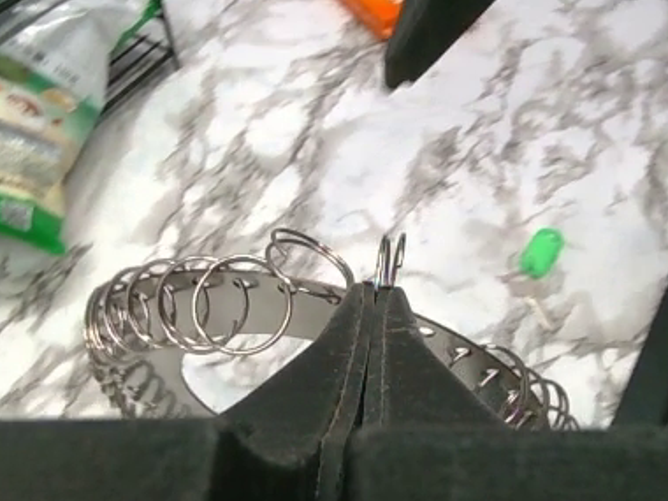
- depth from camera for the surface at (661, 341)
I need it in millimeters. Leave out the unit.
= 471
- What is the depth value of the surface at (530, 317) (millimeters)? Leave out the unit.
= 481
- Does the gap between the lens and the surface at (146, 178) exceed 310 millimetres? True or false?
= true
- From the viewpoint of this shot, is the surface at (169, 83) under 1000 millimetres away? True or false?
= true
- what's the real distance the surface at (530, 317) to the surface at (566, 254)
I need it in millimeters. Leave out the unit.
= 66
